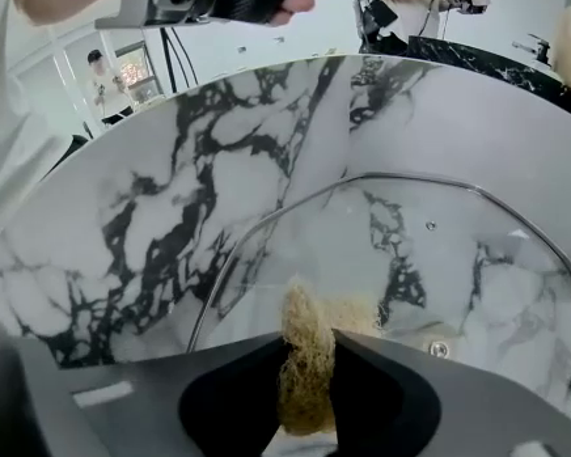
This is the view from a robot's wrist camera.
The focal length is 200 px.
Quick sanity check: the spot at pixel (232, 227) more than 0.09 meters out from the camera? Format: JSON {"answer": true}
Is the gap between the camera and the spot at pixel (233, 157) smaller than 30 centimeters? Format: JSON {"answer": true}
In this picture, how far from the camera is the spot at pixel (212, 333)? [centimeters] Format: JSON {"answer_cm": 16.3}
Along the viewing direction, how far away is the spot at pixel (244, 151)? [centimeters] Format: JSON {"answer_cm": 12.1}
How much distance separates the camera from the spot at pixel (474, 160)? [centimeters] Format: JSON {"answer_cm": 12.9}
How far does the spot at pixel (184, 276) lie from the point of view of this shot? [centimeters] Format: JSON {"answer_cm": 12.3}
